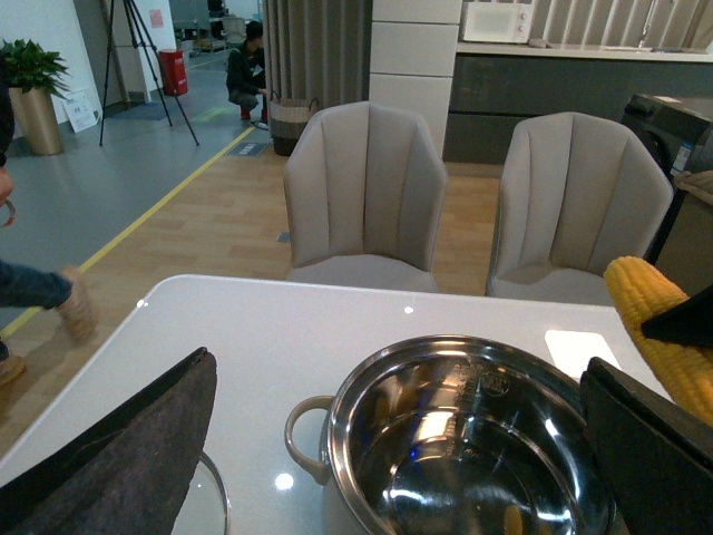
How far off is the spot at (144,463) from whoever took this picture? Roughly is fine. ~7 centimeters
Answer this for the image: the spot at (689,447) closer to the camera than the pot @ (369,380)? yep
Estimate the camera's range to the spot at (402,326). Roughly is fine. ~71 centimeters
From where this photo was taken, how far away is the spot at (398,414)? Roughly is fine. ~44 centimeters
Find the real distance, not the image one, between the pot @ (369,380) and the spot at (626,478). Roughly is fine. ~33 centimeters
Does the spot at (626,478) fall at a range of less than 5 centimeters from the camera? nope
